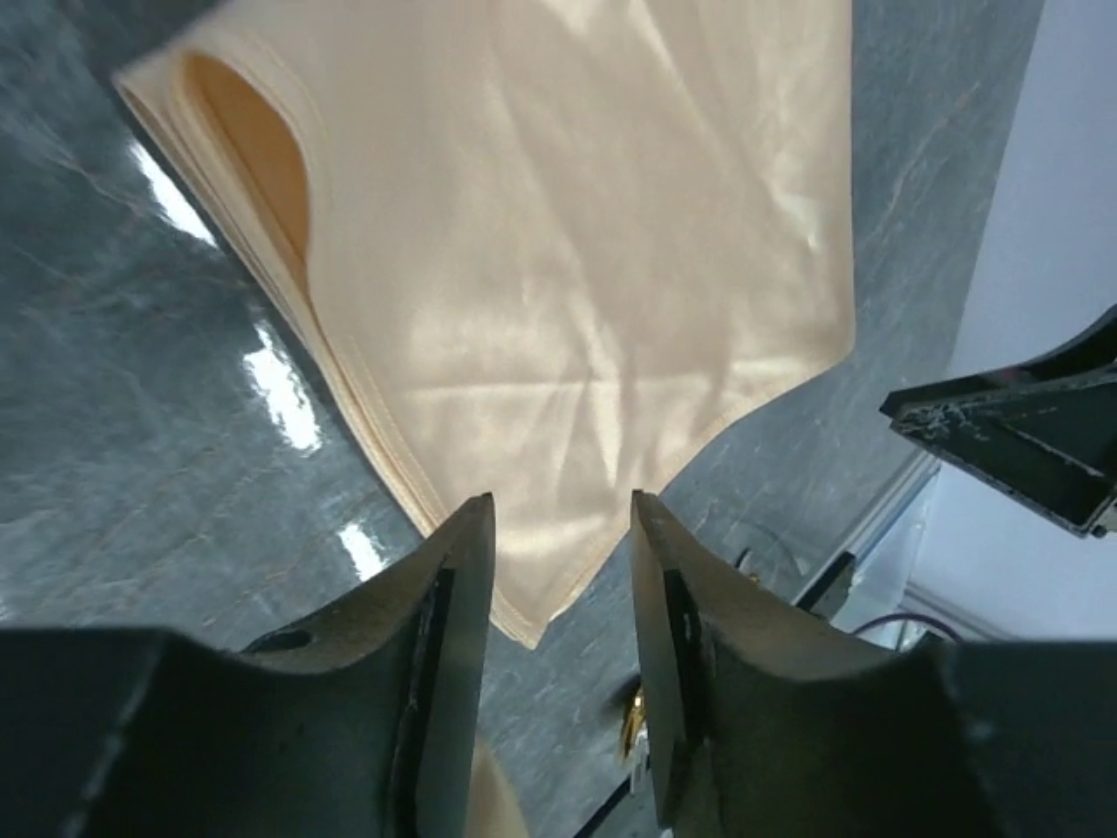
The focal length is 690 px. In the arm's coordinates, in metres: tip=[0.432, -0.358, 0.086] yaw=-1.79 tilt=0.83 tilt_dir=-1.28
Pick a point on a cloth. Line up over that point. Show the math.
Cloth: at (545, 227)
Where the gripper would land: (393, 402)
Offset right in the image ≈ 0.060 m
Offset up in the image ≈ 0.039 m
Image right, in the arm's axes = (cos(yaw), sin(yaw)) = (cos(-1.79), sin(-1.79)) = (-0.217, -0.976)
Image up, in the arm's axes = (-sin(yaw), cos(yaw)) = (0.976, -0.217)
Move = offset right × image right + offset up × image up = 0.060 × (-0.217, -0.976) + 0.039 × (0.976, -0.217) = (0.025, -0.067) m
New position = tip + move = (0.432, -0.358) + (0.025, -0.067) = (0.457, -0.425) m
Distance to move = √(0.025² + (-0.067)²) = 0.072 m
Lined up to begin with (within 0.02 m)? 0.072 ≥ 0.02, so no
